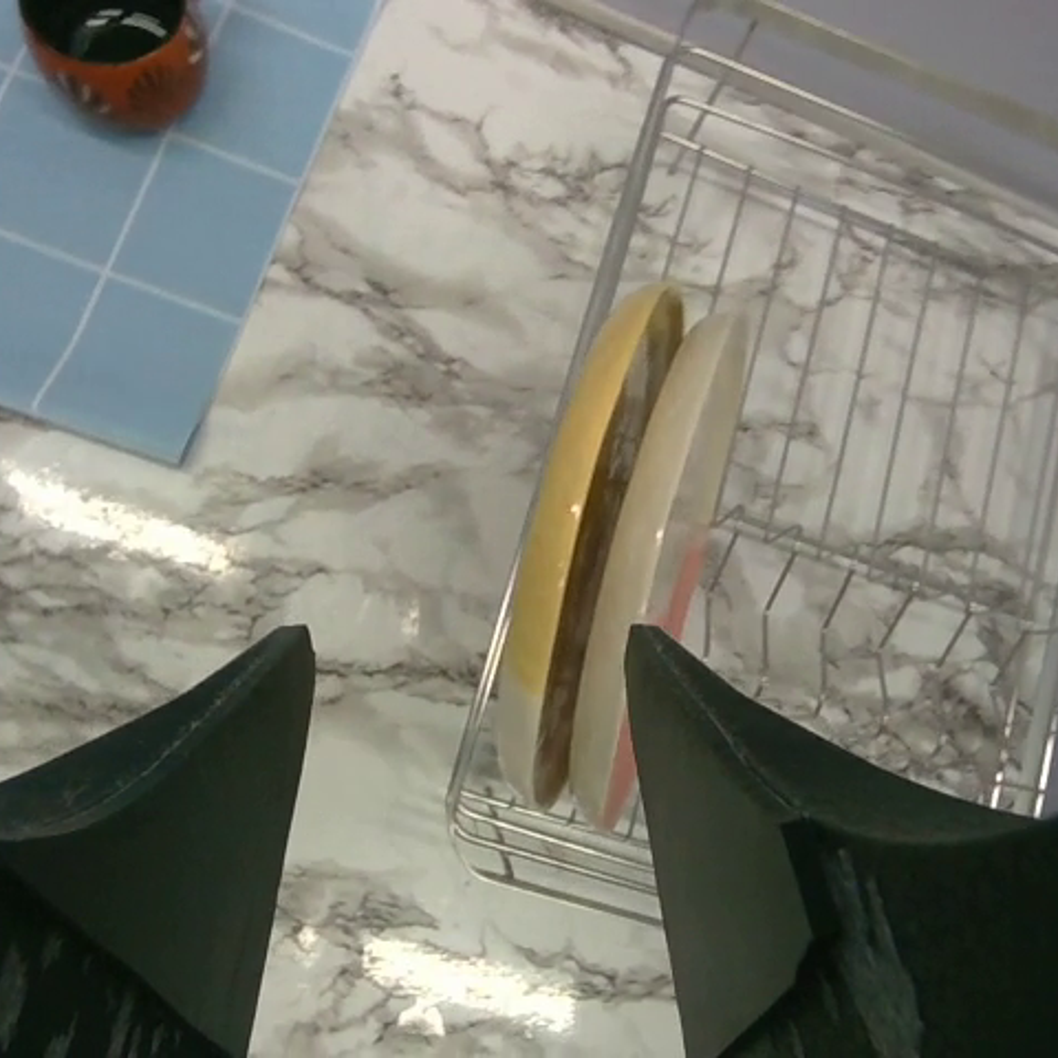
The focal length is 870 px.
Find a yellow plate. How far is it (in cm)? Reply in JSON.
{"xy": [631, 358], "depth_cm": 26.2}
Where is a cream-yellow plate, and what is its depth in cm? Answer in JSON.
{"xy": [679, 472], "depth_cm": 24.8}
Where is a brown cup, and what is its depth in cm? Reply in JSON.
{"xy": [126, 60], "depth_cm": 41.3}
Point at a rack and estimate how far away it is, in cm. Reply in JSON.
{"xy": [880, 596], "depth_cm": 48.5}
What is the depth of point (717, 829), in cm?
8.7
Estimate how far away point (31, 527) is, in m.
0.412
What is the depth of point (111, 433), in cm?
41.8
